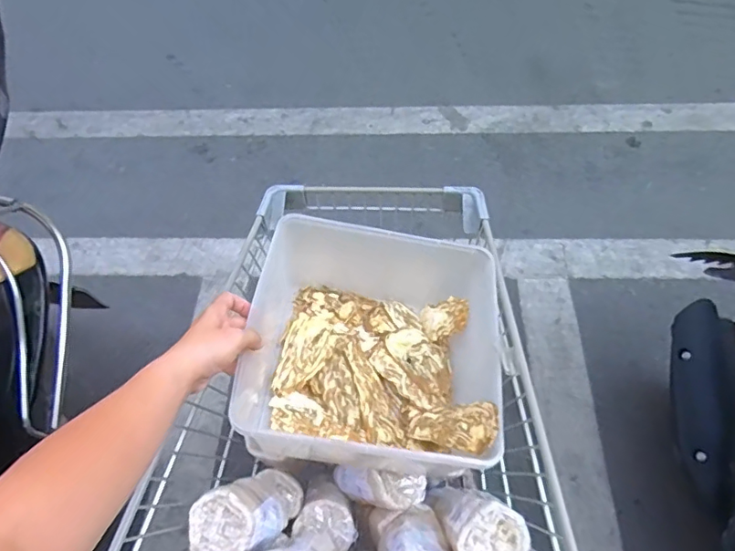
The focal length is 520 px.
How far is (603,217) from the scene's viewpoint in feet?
6.134

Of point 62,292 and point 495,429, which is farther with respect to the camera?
point 62,292

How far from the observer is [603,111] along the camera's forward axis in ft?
6.820

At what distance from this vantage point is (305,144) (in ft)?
6.920

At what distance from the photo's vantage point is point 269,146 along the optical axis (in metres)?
2.116

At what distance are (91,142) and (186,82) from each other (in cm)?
49.8

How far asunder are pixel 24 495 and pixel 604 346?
1.685 m

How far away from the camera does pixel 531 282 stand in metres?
1.724

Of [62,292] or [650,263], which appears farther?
[650,263]

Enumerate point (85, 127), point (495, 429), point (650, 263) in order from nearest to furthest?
point (495, 429)
point (650, 263)
point (85, 127)

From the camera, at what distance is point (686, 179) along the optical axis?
1.909 m

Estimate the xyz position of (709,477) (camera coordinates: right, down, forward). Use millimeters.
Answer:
(762, 450, 1165)

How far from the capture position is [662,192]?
6.200 feet

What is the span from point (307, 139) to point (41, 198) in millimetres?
1077

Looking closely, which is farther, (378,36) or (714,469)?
(378,36)

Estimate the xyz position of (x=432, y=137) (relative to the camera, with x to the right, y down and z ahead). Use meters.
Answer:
(0.259, -0.552, 2.088)

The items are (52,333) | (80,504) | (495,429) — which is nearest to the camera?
(80,504)

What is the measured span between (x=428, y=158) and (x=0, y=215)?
1.417 metres

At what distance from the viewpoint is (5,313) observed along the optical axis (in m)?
1.047

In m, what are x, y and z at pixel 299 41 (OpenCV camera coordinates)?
(-0.328, -1.138, 2.541)

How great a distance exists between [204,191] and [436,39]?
131.6 centimetres

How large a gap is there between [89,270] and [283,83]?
50.47 inches

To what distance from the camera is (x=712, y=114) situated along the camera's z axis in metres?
2.057
